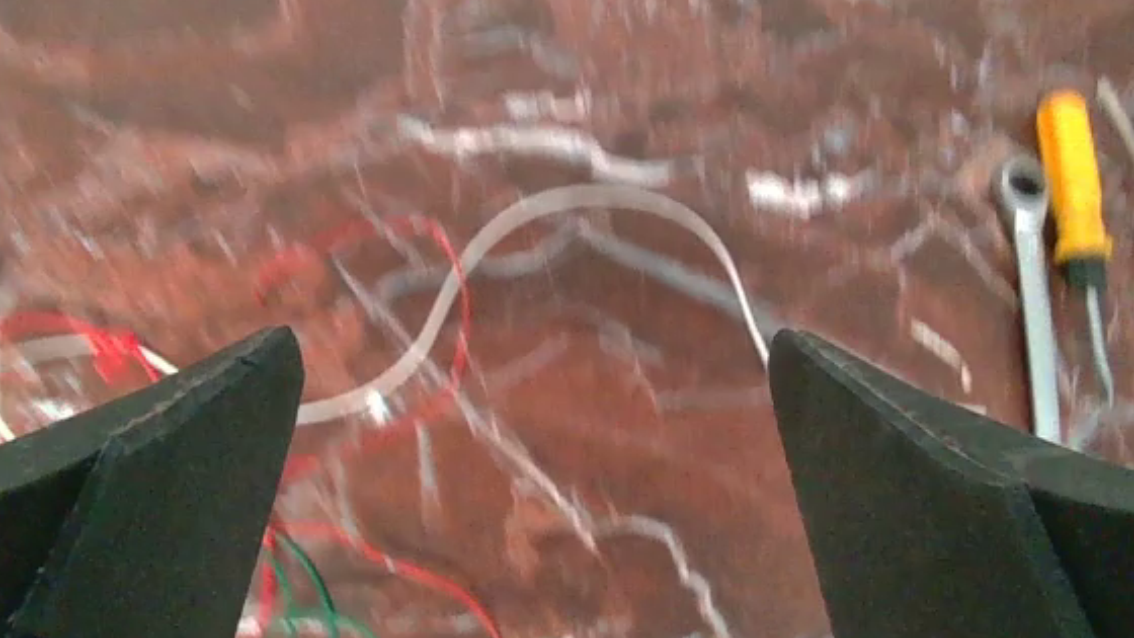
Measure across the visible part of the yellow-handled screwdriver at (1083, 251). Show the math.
Actual size ≈ 12.8 cm
Endpoints: (1060, 91), (1104, 396)
Apparent size = √((1104 - 1060)² + (396 - 91)²) = 308 px
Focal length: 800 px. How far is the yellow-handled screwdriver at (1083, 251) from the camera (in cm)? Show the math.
Distance from the camera = focal length · actual size / apparent size = 800 · 12.8 / 308 = 33.2 cm
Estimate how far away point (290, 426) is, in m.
0.139
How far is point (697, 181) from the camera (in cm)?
32.6
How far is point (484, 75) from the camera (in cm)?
33.6
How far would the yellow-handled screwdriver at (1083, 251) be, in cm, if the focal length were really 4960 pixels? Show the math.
Distance from the camera = focal length · actual size / apparent size = 4960 · 12.8 / 308 = 206.1 cm
